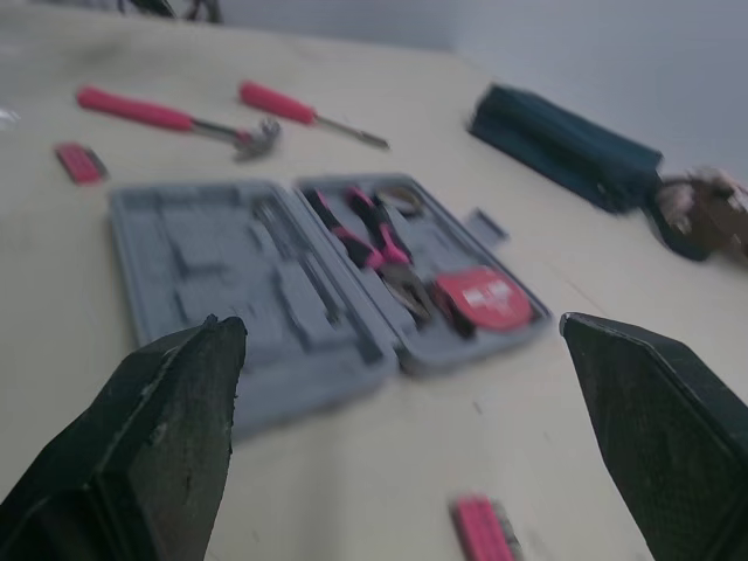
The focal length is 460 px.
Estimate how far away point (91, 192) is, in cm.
32.2
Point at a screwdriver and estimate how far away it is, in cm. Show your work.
Location: (258, 96)
Endpoints: (240, 89), (387, 142)
Span in the image = √((387 - 240)² + (142 - 89)²) = 156 px
Actual span ≈ 16.8 cm
Depth = focal length × actual span / span in the image = 460 × 16.8 / 156 = 49.5 cm
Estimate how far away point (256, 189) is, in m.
0.339
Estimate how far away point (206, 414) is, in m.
0.077
